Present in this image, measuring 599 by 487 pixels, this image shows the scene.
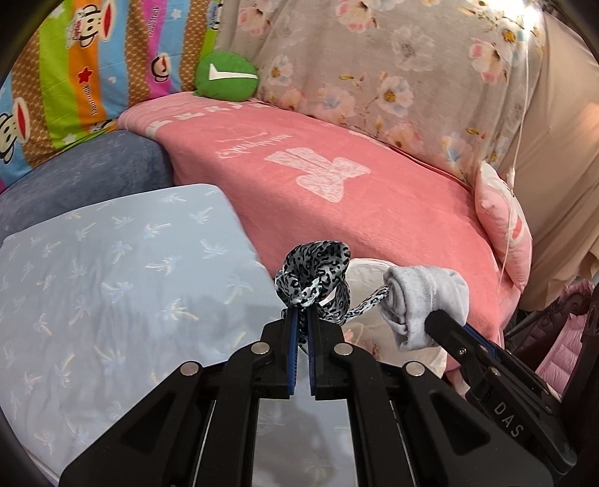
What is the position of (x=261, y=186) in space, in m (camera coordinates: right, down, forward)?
(-0.091, -0.124, 0.471)

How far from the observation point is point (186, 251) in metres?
0.334

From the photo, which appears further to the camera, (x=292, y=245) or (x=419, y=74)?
(x=419, y=74)

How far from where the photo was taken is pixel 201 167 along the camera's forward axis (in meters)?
0.538

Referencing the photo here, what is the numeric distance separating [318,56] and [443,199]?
806 mm

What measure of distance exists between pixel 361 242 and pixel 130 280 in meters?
0.400

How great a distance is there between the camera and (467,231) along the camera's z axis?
1.763 ft

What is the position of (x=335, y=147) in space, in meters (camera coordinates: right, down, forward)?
(0.103, -0.326, 0.716)

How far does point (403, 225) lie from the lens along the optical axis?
0.471m

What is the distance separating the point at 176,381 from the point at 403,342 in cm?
13.8

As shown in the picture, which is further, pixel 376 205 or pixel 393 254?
pixel 376 205

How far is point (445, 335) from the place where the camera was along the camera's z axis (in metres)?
0.113

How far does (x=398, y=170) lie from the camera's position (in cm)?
70.4

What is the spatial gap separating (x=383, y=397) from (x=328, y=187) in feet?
1.553

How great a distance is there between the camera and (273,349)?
0.078m

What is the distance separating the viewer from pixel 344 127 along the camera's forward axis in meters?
0.972

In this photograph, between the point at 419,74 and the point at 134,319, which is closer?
the point at 134,319

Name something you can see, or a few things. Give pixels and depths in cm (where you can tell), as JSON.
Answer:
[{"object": "green round cushion", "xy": [226, 76], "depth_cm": 89.7}, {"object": "pink blanket", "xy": [374, 195], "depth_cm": 53.5}, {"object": "light blue pillow", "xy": [112, 270], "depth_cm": 26.1}, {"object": "grey leopard-print ribbon", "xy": [316, 275], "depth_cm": 12.2}, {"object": "dark blue cushion", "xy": [93, 168]}]
